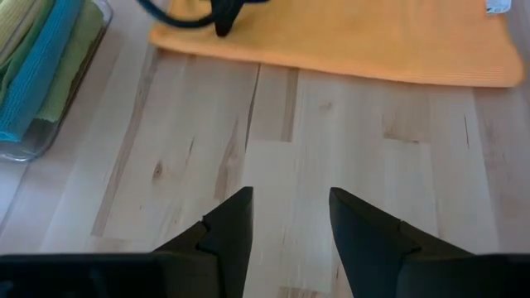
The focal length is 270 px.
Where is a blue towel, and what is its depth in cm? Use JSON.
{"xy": [28, 88], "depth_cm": 25.3}
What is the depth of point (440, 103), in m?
0.266
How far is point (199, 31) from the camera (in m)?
0.315
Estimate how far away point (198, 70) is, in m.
0.304
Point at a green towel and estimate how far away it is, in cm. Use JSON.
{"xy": [89, 23], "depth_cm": 31.4}
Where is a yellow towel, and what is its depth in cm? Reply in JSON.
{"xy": [427, 41], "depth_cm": 29.1}
